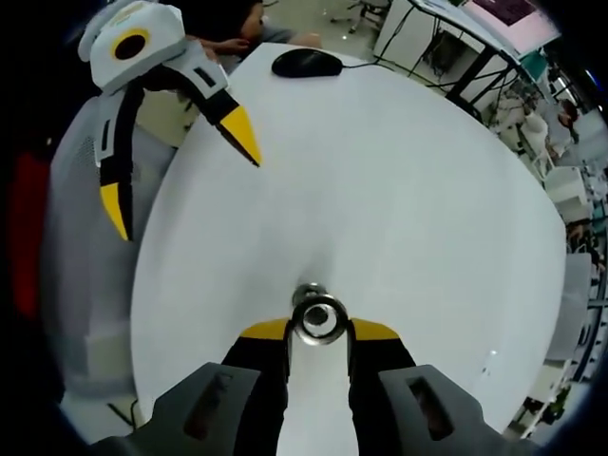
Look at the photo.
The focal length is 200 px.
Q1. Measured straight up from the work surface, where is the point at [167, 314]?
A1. around 0 mm

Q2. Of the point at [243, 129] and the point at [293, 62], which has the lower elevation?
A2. the point at [293, 62]

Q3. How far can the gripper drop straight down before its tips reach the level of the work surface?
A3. around 82 mm

